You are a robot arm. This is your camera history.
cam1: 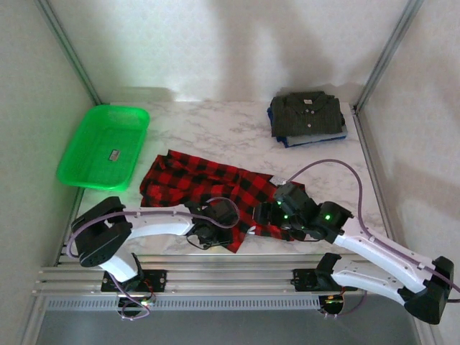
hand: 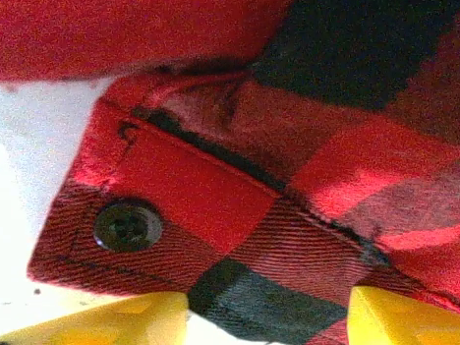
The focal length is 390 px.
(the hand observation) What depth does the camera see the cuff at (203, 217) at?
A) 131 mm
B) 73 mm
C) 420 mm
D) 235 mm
B) 73 mm

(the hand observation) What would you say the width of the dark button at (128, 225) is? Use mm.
12 mm

